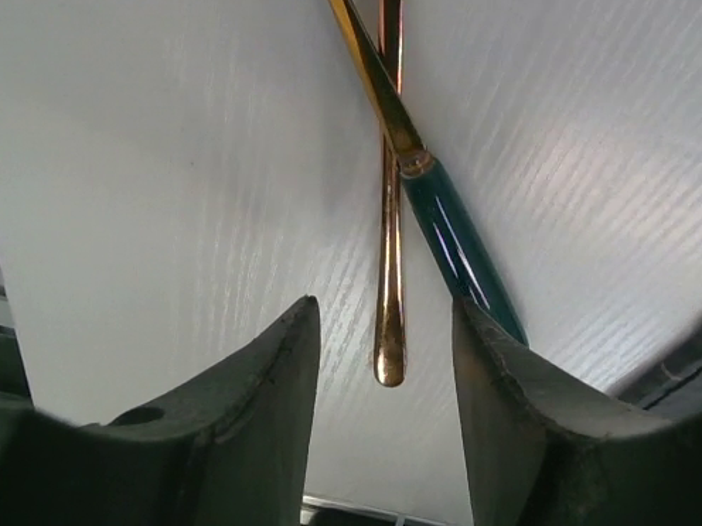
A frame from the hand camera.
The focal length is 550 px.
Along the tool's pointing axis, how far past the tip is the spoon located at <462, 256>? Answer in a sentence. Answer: Projected onto the approach axis, the distance from the fingertips to the spoon located at <462, 256> comes to 0.9 cm.
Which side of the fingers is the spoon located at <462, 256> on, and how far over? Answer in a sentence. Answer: Measured left/right from the fingertips, the spoon located at <462, 256> sits 2.1 cm right.
